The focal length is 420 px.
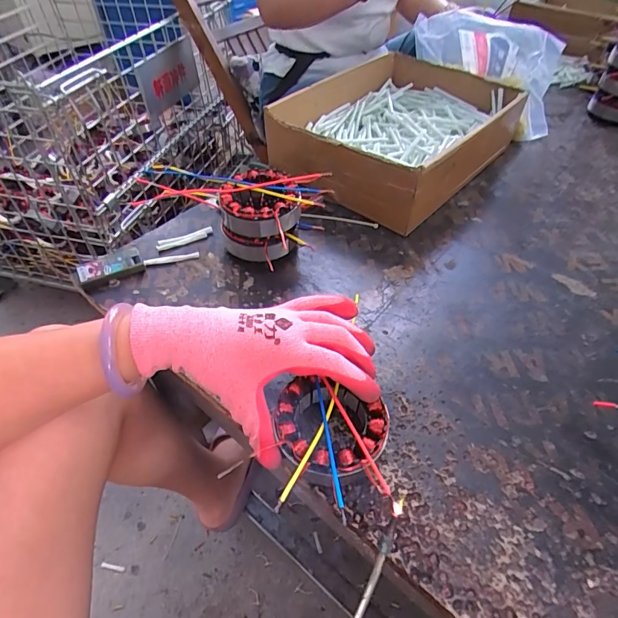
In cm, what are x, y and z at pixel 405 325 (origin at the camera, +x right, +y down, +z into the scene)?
(9.7, 1.7, 42.6)

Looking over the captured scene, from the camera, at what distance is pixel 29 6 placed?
1368 millimetres

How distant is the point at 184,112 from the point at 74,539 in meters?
1.203

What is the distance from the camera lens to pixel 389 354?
1.314ft

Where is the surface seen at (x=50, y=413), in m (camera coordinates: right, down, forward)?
(-0.183, 0.074, 0.299)

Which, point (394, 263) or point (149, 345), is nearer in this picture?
point (149, 345)

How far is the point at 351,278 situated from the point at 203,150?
99.4 centimetres

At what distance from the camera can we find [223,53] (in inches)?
46.85

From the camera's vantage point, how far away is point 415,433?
1.146 ft

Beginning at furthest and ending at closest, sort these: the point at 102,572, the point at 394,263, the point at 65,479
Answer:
1. the point at 102,572
2. the point at 394,263
3. the point at 65,479

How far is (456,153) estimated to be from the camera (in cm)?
49.9

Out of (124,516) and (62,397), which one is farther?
(124,516)

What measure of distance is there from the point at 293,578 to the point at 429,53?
0.932 metres

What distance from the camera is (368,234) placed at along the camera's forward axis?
0.524 meters

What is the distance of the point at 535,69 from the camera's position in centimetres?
59.7

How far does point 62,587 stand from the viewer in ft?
1.090

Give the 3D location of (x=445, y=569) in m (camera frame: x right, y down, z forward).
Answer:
(0.091, 0.174, 0.282)

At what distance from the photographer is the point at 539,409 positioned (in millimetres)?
364

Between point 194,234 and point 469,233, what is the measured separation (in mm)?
341

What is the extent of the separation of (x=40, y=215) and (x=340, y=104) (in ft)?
2.429

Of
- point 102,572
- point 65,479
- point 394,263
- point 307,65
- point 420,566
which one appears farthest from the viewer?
point 307,65

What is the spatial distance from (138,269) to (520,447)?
1.361 feet

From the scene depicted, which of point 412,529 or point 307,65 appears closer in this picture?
point 412,529
